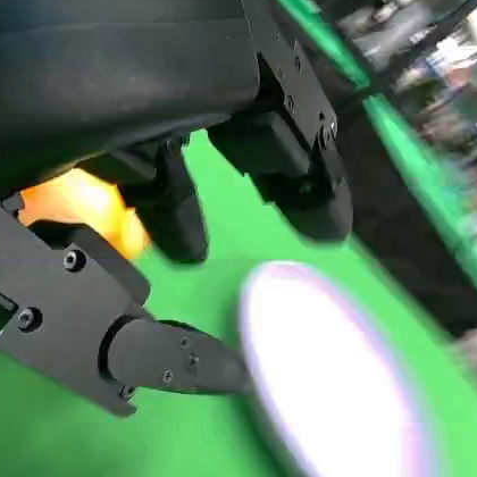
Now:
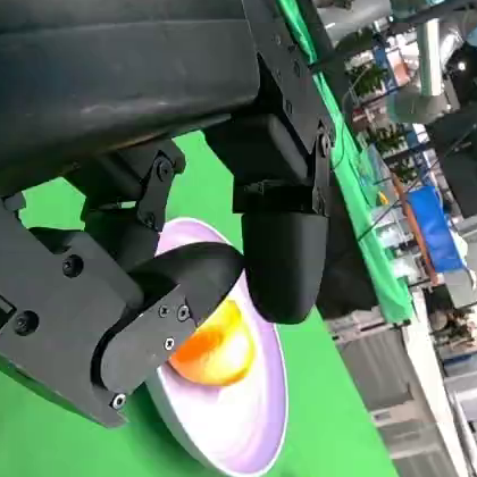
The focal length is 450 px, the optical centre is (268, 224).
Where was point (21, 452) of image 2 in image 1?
out of view
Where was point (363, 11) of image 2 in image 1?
[401, 27]
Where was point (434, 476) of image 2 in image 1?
out of view
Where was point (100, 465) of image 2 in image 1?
out of view
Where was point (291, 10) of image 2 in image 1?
[331, 45]
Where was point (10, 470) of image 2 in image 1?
out of view
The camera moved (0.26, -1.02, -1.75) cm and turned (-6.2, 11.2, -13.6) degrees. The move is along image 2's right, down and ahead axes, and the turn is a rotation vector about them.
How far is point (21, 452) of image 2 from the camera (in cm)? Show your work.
Same point in image 1: out of view, so can't triangulate
Depth: about 19.4 cm
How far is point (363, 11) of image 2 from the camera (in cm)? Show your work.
Same point in image 1: (401, 27)
Lens distortion: small
Corrected for the turn = (401, 27) rotated by (6.2, -11.2, 13.6) degrees = (362, 5)
Disparity in y = 5 - 11 = -6 px, too small to triangulate
Depth: about 158.8 cm
